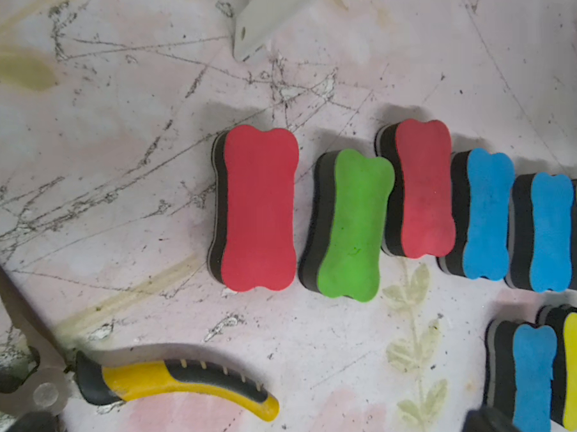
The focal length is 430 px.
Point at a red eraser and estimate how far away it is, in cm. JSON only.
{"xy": [252, 256], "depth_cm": 19.7}
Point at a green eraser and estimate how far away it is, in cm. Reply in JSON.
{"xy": [354, 181], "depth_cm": 21.9}
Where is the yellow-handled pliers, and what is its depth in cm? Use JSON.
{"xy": [107, 383], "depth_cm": 17.8}
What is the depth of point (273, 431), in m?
0.22
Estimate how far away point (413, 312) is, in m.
0.26
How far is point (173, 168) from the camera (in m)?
0.20
